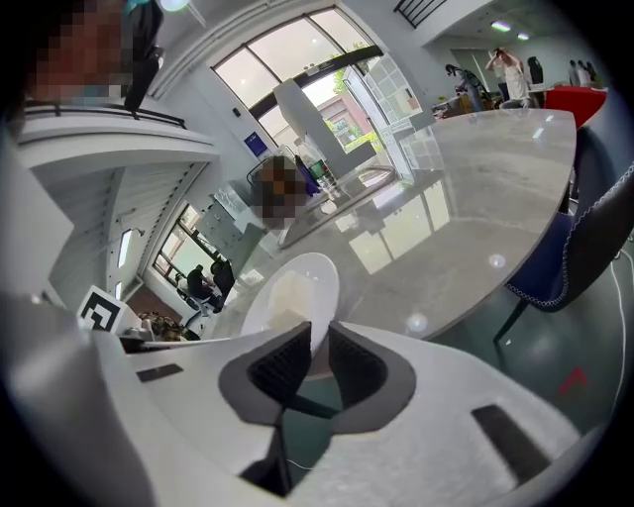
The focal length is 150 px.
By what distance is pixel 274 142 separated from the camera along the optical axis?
8.898 ft

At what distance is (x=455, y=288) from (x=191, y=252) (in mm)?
5250

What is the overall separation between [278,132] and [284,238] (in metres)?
3.522

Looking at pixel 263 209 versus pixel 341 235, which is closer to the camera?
pixel 341 235

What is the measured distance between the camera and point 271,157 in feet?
8.118

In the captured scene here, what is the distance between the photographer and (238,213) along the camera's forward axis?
270.8 cm

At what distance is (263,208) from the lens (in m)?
2.758

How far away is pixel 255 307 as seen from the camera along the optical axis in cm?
19.8

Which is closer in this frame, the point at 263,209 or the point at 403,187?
the point at 403,187

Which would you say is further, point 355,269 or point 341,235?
point 341,235

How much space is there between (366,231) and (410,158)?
0.990 feet

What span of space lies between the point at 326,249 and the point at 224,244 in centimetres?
340.8

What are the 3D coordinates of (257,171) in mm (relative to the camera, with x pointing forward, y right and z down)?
(2517, -1168, -1440)

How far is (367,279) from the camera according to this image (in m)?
0.150

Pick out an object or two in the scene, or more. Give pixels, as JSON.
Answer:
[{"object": "plate", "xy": [325, 279]}]

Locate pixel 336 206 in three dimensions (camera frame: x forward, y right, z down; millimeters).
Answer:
(373, 44, -107)

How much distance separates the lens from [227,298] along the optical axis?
1.176 ft

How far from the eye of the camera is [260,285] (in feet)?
0.930
